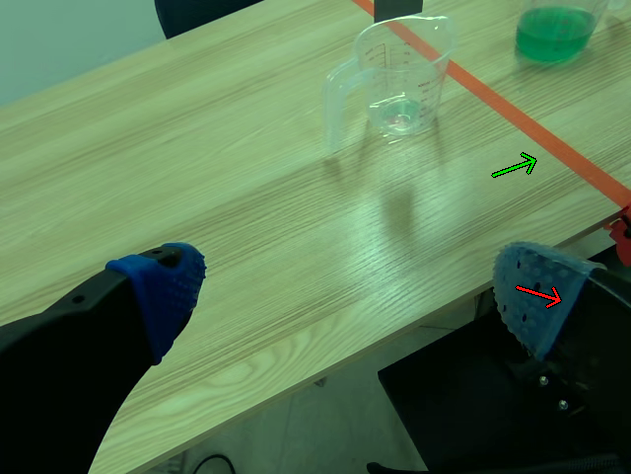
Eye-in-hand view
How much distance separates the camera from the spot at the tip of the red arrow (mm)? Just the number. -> 86
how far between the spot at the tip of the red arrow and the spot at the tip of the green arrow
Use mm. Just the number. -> 326
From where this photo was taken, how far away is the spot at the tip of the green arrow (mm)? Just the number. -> 361
